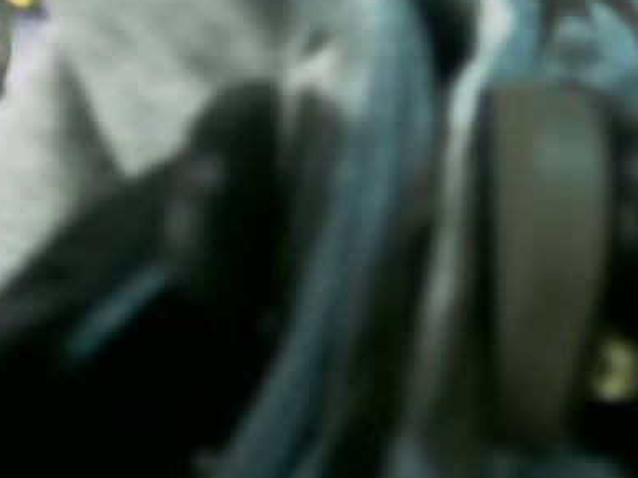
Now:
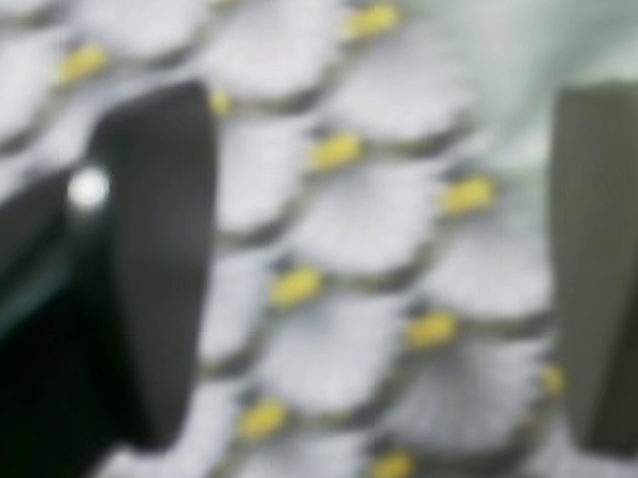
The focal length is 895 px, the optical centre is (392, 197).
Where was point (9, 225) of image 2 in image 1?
on the gripper
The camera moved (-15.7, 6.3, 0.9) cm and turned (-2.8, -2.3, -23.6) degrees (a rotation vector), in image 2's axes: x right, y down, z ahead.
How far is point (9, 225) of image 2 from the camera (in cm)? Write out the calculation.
Same point in image 1: it moves with the camera, so can't triangulate
Depth by eye: about 8.6 cm
